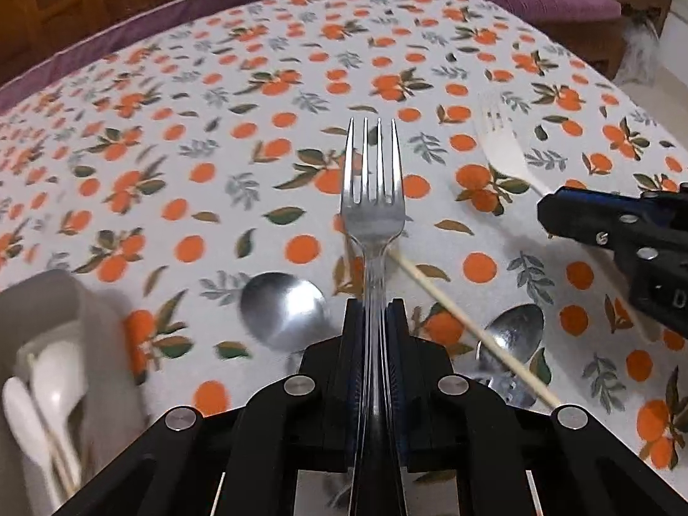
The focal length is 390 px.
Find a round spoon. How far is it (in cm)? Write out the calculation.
Pixel: (284, 313)
Endpoints: (273, 272), (295, 352)
Apparent span = sqrt((295 - 273)^2 + (352 - 272)^2) = 83 px
Real span: about 4.5 cm
Distance from the camera = focal length * real span / apparent span = 390 * 4.5 / 83 = 21.1 cm
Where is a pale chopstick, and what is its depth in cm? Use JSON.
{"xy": [520, 369], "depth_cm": 18.4}
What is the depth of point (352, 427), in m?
0.074
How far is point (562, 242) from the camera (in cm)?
23.5
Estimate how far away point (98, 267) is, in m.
0.223
